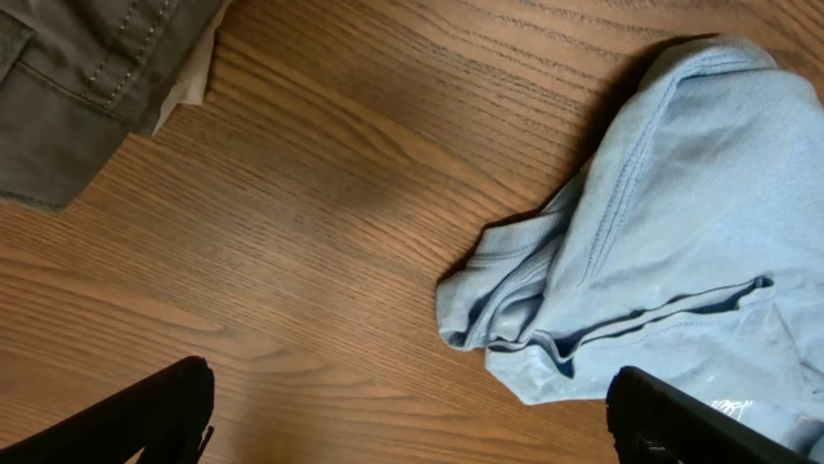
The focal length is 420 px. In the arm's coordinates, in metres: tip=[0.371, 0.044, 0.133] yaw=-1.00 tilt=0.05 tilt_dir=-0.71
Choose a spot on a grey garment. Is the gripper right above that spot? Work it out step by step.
Grey garment: pixel (93, 52)
Going straight down, the gripper lands at: (400, 184)
Gap right in the picture ~ -0.089 m
Gap up in the picture ~ 0.067 m
Picture right, in the arm's axes = (cos(yaw), sin(yaw)) = (cos(-1.00), sin(-1.00)) = (0.540, -0.841)
Picture up, in the arm's axes = (-sin(yaw), cos(yaw)) = (0.841, 0.540)
Move = gap right * picture right + gap up * picture up = -0.089 * (0.540, -0.841) + 0.067 * (0.841, 0.540) = (0.008, 0.111) m
Target = tip + move = (0.371, 0.044) + (0.008, 0.111) = (0.379, 0.155) m
Length of the move = sqrt(0.008**2 + 0.111**2) = 0.111 m
Lined up (within 0.02 m)? 0.111 >= 0.02, so no
